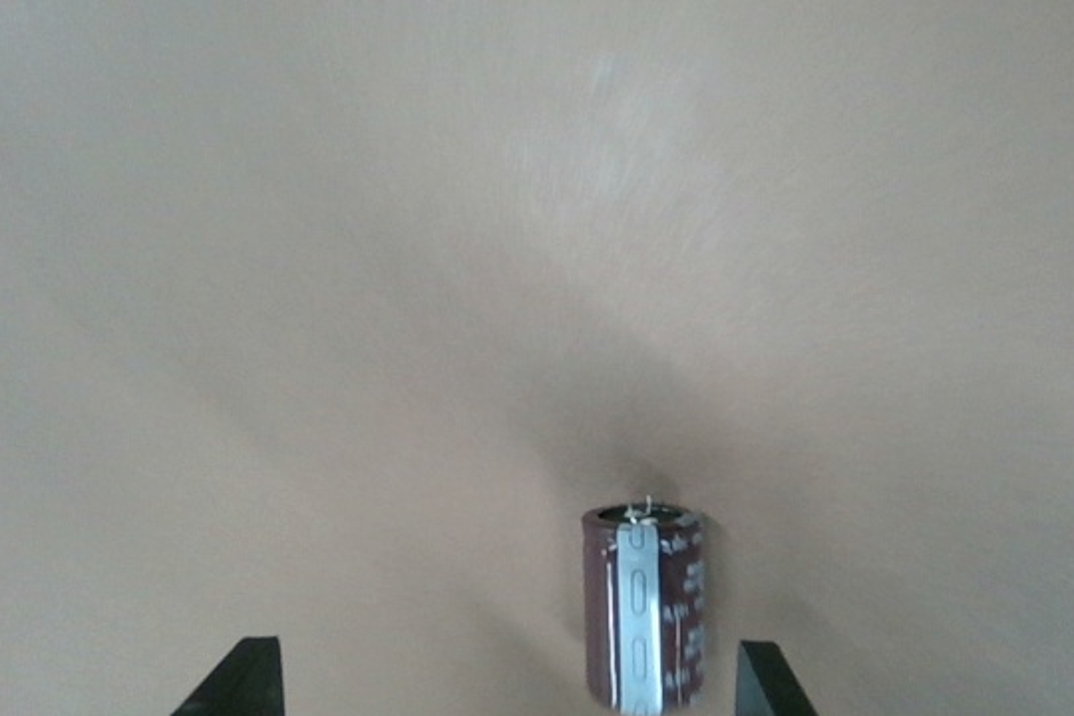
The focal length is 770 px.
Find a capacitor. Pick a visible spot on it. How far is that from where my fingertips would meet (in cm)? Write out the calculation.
Where the fingertips would meet: pixel (508, 681), depth ≈ 16.4 cm
Capacitor: pixel (641, 549), depth ≈ 18.1 cm
Forward = object depth - fingertip depth = 18.1 - 16.4 = 1.7 cm
Right of the fingertips ≈ 3.0 cm
Down from the fingertips ≈ -2.5 cm
Straight-line distance = sqrt(forward^2 + right^2 + down^2) = sqrt(1.7^2 + 3.0^2 + (-2.5)^2) = 4.3 cm
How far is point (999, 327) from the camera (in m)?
0.184
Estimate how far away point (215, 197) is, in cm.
23.8
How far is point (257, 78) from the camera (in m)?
0.231
